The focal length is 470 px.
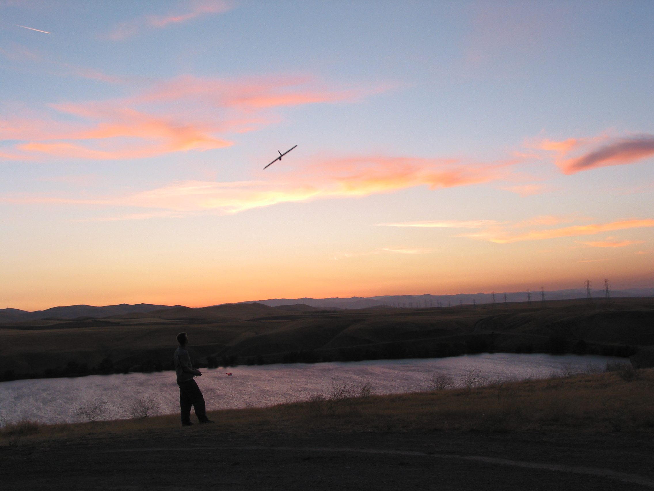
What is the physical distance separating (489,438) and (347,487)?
401 cm

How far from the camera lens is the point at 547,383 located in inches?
866

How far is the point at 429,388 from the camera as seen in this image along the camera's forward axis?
133ft

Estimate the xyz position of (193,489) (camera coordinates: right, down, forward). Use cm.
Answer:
(-183, 334, 648)

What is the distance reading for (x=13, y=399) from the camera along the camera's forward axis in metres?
48.2

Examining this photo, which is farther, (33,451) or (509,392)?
(509,392)

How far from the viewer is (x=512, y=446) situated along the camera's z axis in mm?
8406

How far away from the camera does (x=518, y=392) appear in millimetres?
18328

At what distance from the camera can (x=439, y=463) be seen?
24.2 feet

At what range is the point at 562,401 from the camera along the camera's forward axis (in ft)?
43.6

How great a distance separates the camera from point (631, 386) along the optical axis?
16578 millimetres

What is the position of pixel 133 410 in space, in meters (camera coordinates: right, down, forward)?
(-12.19, 10.35, 29.70)

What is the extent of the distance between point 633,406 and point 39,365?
78.6m

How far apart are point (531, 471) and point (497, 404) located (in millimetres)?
6521

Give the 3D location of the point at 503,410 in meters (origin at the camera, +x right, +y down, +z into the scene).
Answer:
(4.27, 3.99, 11.47)

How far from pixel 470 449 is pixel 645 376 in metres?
15.8

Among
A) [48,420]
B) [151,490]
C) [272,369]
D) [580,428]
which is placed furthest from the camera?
[272,369]

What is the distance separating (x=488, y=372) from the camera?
185 feet

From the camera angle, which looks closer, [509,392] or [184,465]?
[184,465]

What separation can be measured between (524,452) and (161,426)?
9458 mm

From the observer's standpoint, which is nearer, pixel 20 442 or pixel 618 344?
pixel 20 442

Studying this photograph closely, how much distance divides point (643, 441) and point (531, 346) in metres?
77.6

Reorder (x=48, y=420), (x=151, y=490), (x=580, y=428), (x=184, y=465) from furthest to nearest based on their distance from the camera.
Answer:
1. (x=48, y=420)
2. (x=580, y=428)
3. (x=184, y=465)
4. (x=151, y=490)
